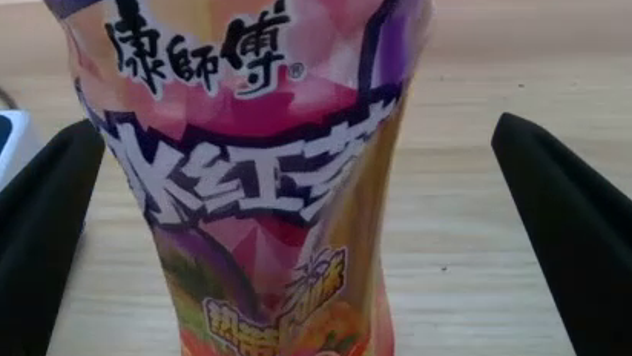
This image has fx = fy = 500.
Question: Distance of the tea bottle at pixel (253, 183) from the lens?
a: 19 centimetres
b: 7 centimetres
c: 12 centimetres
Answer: b: 7 centimetres

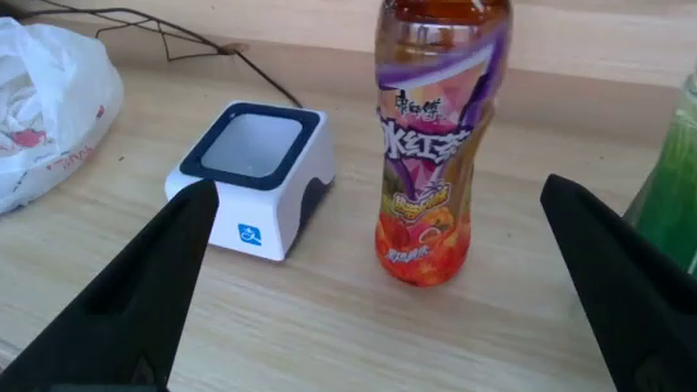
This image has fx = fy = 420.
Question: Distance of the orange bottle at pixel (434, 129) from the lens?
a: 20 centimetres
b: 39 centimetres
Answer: a: 20 centimetres

